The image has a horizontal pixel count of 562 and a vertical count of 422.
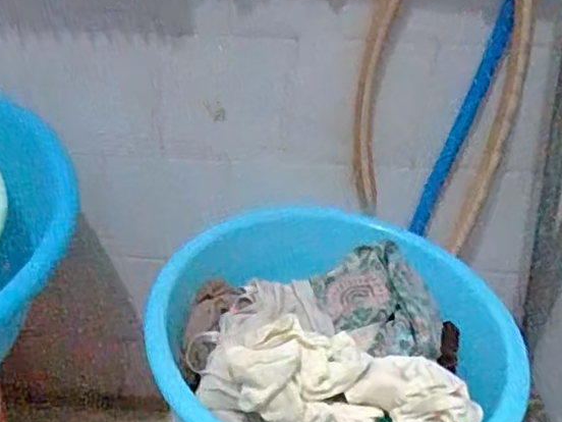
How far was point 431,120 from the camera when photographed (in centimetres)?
78.7

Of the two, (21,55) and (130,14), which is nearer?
(130,14)

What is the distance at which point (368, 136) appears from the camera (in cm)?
80.0

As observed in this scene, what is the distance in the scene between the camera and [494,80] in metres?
0.738

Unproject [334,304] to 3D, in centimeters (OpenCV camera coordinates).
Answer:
(5.0, 8.7, 62.0)

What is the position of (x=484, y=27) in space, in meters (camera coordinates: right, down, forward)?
(0.212, -0.193, 0.718)

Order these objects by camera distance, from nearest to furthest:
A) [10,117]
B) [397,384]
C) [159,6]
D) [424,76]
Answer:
[397,384]
[159,6]
[10,117]
[424,76]

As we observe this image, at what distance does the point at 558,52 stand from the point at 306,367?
433 mm

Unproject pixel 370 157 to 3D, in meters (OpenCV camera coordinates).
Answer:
(0.107, -0.064, 0.812)

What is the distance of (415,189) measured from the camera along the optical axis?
82.3 cm

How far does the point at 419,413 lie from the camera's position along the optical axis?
524 mm

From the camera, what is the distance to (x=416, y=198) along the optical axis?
82.8 centimetres

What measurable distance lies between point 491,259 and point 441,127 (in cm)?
20.2

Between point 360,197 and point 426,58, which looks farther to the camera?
point 360,197

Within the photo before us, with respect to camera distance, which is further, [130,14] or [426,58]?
[426,58]

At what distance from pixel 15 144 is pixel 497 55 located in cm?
52.9

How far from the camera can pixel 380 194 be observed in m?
0.828

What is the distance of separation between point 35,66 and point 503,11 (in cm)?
51.1

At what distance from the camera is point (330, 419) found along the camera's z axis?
1.712 ft

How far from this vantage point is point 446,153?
0.803m

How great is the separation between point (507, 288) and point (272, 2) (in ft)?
1.602

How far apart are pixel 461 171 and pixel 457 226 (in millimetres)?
65

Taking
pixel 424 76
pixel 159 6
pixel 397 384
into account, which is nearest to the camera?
pixel 397 384
